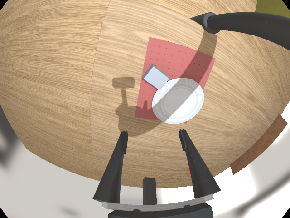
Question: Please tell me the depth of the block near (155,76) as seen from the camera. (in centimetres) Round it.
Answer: around 38 cm

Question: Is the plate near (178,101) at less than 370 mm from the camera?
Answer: no

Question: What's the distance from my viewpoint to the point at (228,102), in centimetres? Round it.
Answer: around 50 cm

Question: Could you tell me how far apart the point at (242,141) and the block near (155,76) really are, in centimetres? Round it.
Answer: around 118 cm

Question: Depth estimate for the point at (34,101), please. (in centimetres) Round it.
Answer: around 120 cm

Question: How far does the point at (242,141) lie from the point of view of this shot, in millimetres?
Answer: around 795 mm

